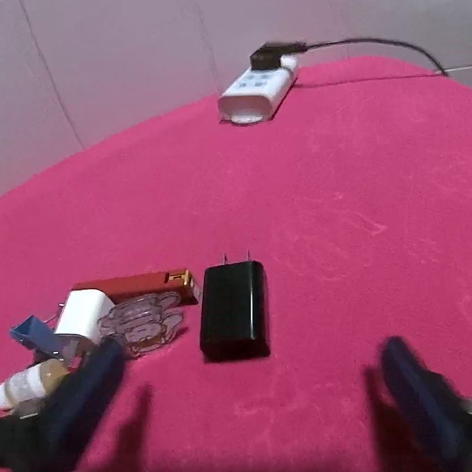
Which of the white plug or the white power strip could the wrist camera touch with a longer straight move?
the white power strip
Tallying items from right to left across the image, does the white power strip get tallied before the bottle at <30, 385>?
yes
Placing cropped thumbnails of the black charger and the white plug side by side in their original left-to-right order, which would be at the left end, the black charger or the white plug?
the white plug
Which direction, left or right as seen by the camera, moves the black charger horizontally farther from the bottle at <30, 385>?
right
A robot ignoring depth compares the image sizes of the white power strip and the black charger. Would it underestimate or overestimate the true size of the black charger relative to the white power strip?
overestimate
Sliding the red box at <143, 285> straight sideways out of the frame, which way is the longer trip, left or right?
right
